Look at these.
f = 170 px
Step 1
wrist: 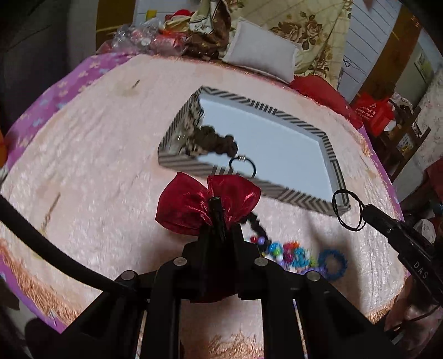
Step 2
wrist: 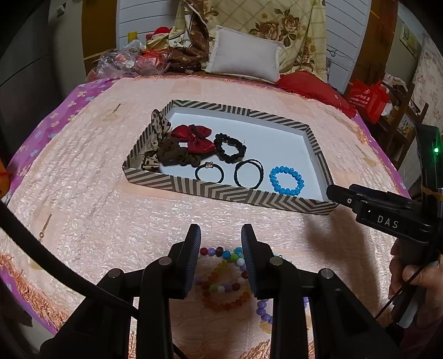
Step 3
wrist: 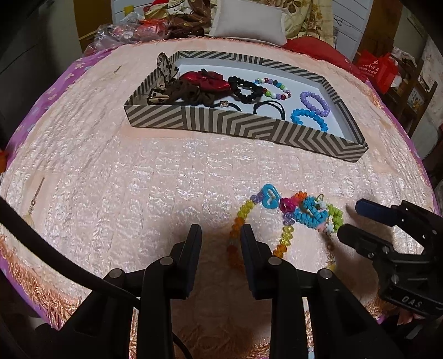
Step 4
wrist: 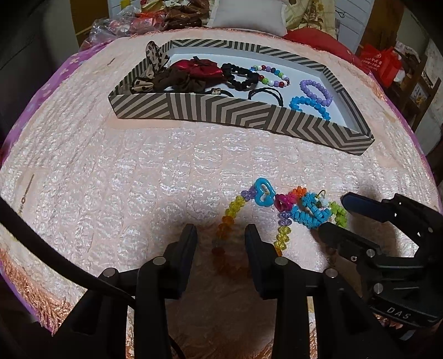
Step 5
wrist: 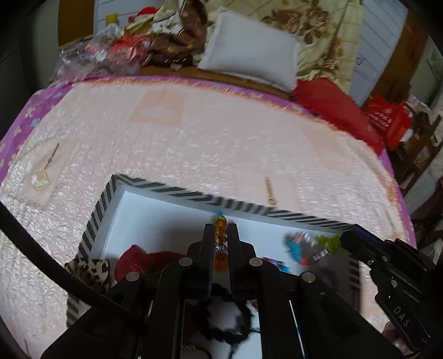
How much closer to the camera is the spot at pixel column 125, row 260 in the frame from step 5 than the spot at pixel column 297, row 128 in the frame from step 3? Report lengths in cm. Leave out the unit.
3
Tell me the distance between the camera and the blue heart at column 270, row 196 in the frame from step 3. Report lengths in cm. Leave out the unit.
16
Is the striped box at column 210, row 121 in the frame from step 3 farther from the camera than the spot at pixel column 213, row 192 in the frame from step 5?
no
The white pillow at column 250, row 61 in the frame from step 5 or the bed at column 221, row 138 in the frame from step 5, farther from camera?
white pillow
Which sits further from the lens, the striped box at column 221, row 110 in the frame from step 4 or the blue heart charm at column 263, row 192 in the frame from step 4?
striped box
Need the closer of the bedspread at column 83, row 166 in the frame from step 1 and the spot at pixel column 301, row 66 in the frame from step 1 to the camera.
bedspread at column 83, row 166 in the frame from step 1
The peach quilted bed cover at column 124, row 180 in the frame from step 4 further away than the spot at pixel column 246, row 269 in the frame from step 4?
yes
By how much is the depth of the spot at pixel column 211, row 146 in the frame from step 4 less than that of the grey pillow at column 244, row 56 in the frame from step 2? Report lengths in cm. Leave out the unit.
58
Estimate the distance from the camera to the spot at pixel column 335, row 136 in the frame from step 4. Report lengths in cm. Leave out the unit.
16
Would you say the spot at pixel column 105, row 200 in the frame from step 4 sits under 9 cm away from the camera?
no
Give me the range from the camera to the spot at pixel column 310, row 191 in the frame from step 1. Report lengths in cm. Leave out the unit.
28
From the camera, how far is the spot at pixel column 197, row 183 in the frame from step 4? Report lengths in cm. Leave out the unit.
14
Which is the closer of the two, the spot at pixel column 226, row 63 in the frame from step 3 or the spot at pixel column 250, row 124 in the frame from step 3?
spot at pixel column 250, row 124 in the frame from step 3
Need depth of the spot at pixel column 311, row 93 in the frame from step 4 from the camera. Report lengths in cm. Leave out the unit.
22
